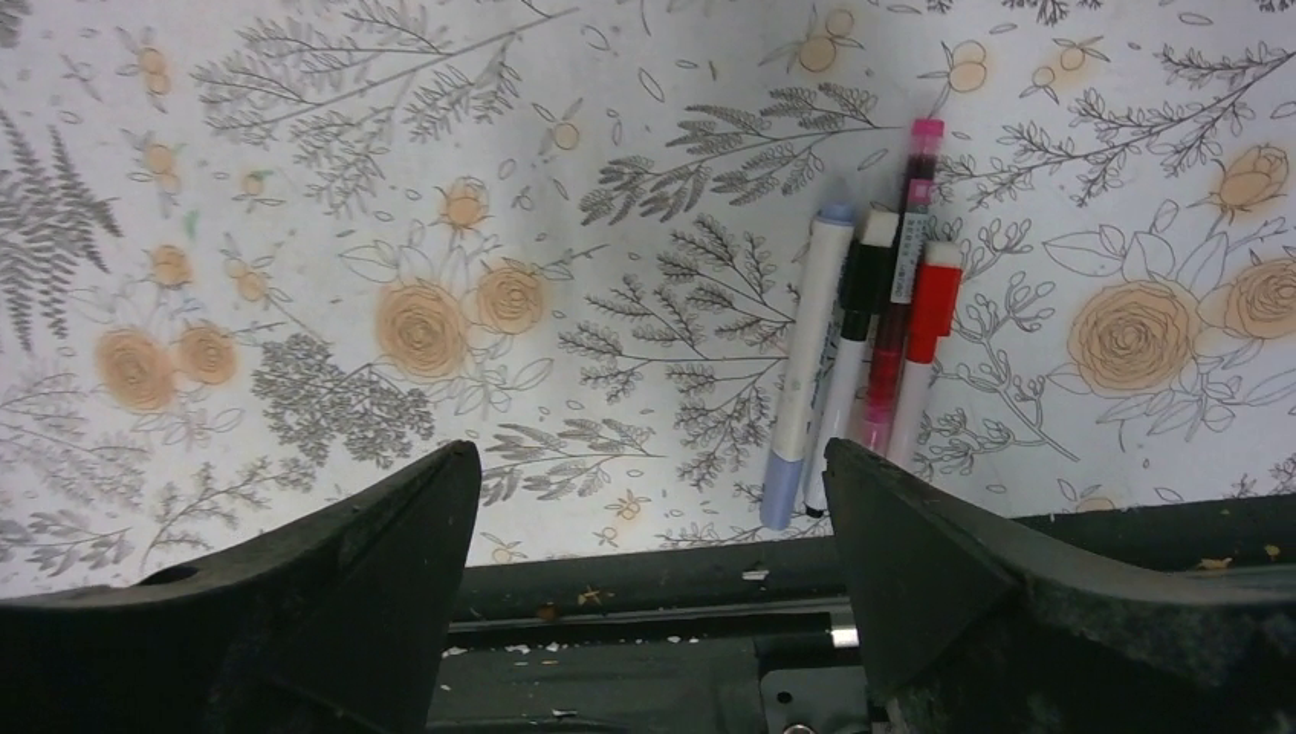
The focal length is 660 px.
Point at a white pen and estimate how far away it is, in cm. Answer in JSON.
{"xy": [835, 222], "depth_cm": 21.8}
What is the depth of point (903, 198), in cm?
21.7
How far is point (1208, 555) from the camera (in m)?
0.253
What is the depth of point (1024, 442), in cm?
23.8
